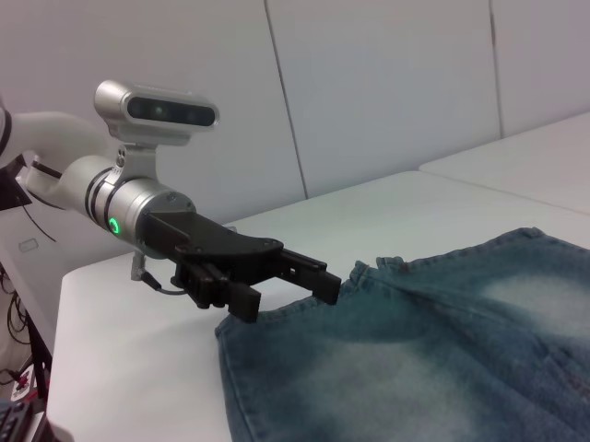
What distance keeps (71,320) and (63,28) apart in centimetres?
41.3

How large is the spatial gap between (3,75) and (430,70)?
676 mm

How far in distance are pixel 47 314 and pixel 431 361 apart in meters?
0.759

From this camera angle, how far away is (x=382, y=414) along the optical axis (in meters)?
0.387

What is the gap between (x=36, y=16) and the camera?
781 mm

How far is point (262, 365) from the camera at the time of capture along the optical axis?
1.585 ft

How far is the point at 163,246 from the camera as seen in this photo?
1.394 feet

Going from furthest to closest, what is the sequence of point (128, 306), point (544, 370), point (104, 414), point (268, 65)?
point (268, 65), point (128, 306), point (104, 414), point (544, 370)

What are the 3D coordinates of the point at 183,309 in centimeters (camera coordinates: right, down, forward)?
(-13.5, 10.2, 64.6)

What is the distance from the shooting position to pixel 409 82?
98.1 cm

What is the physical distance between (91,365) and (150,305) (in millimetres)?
122

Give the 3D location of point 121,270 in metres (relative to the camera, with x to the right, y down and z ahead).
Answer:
(-0.266, 0.072, 0.833)

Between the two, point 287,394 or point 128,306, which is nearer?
point 287,394

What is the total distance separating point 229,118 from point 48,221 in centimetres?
34.1

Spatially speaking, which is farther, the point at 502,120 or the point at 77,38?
the point at 502,120

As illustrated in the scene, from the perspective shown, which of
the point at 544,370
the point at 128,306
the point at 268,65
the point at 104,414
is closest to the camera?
the point at 544,370

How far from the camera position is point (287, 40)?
89.4cm

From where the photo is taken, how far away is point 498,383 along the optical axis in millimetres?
381

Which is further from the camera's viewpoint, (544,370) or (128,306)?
(128,306)

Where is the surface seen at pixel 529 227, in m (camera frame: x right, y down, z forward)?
(0.258, 0.007, 0.635)

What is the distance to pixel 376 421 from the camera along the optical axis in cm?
38.2

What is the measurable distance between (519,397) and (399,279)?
22.6 centimetres

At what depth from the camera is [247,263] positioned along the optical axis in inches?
15.57
